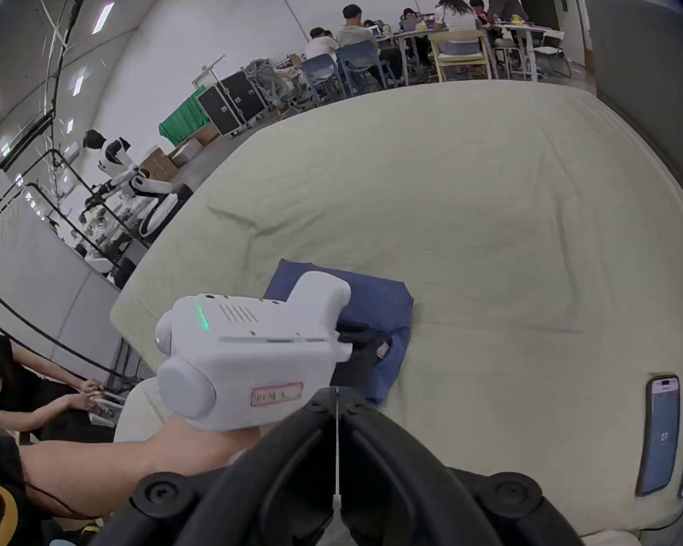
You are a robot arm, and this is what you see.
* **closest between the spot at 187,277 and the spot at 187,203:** The spot at 187,277.
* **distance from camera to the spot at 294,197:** 64 cm.
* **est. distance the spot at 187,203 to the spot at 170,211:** 138 cm.
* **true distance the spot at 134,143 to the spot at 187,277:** 952 cm.
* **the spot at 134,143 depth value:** 588 cm.
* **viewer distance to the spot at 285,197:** 66 cm.
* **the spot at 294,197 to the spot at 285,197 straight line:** 4 cm.
